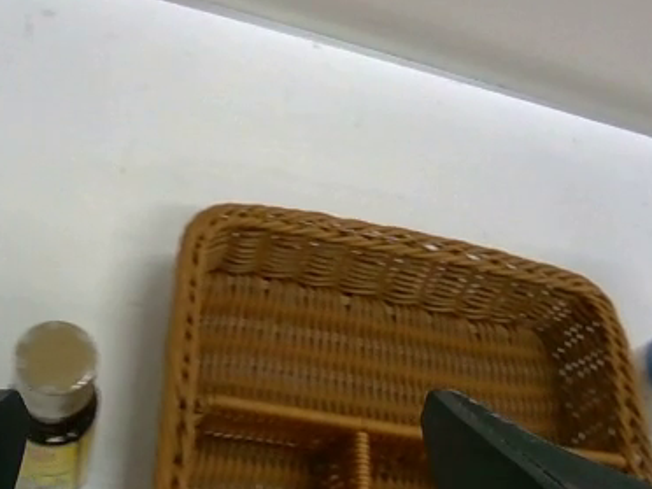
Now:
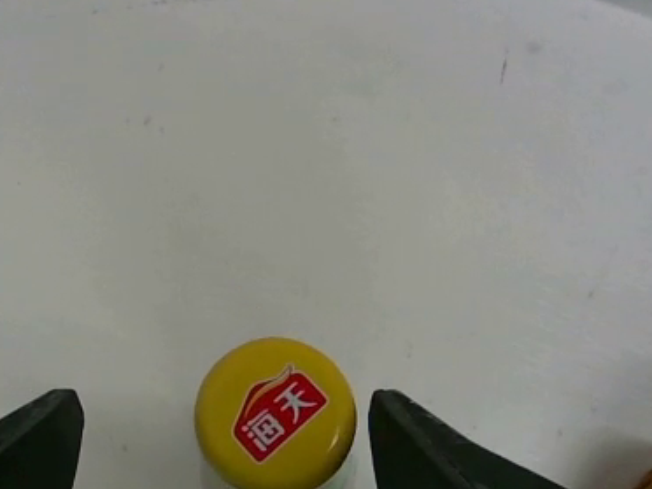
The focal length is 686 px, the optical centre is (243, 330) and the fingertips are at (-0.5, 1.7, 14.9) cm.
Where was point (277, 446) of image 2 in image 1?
out of view
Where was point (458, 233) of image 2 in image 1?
[16, 141]
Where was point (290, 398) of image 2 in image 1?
out of view
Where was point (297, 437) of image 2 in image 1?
out of view
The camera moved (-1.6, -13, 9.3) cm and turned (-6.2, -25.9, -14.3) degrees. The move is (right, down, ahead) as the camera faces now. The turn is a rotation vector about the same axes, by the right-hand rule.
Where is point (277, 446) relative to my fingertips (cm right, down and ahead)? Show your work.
Same point in image 1: out of view, so can't triangulate
Depth ~ 13.6 cm
Right of the camera = (x - centre x) * depth / focal length = (277 - 243) * 13.6 / 686 = 0.7 cm
Down from the camera = (y - centre y) * depth / focal length = (446 - 330) * 13.6 / 686 = 2.3 cm
From the fingertips = (right, down, depth) - fingertips = (0.7, 2.3, 13.6) - (-0.5, 1.7, 14.9) = (1.2, 0.6, -1.3) cm
Between the fingers? yes
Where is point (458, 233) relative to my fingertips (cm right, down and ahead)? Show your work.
Same point in image 1: (16, 141)
Lens distortion: small
Corrected for the turn = (16, 141) rotated by (6.2, 25.9, 14.3) degrees = (393, 52)
Parallax in y = 52 - 233 = -181 px
Pixels from centre = 52 - 330 = -278 px
Depth = (focal length * move down - pixels from centre * move ahead) / parallax = (686 * (-13) - (-278) * 9.3) / (-181) = (-8918 - (-2585.4)) / (-181) = -6332.6 / (-181) = 35.0 cm
Right of the camera = (x - centre x) * depth / focal length = (458 - 243) * 35.0 / 686 = 11.0 cm
Down from the camera = (y - centre y) * depth / focal length = (233 - 330) * 35.0 / 686 = -4.9 cm
From the fingertips = (right, down, depth) - fingertips = (11.0, -4.9, 35.0) - (-0.5, 1.7, 14.9) = (11.5, -6.6, 20.1) cm
Between the fingers? no
